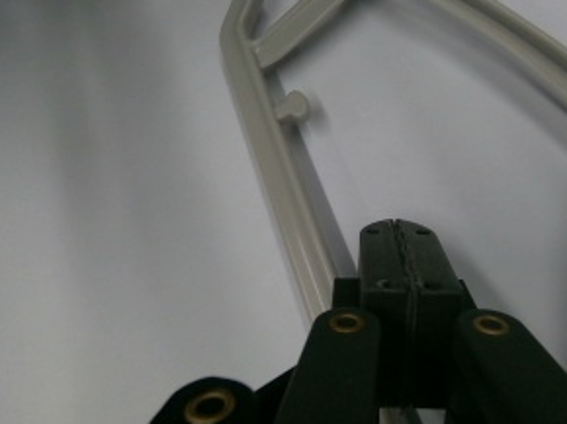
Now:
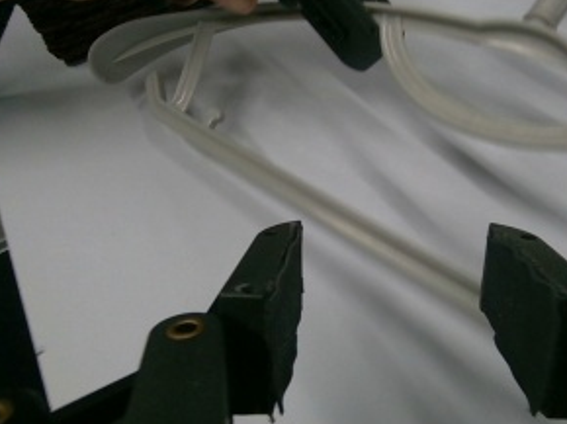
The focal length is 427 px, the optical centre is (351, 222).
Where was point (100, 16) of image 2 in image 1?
out of view
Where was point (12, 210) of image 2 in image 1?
out of view
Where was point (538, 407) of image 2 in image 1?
on the gripper
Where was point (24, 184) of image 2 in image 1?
out of view
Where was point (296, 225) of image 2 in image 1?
on the gripper
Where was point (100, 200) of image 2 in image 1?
out of view
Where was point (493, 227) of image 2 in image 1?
on the gripper
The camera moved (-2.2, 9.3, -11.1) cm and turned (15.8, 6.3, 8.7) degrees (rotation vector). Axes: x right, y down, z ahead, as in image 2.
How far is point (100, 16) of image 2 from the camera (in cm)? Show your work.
Same point in image 1: out of view, so can't triangulate
Estimated depth ≈ 27.9 cm
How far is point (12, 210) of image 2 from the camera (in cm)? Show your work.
Same point in image 1: out of view, so can't triangulate
Estimated depth ≈ 22.1 cm
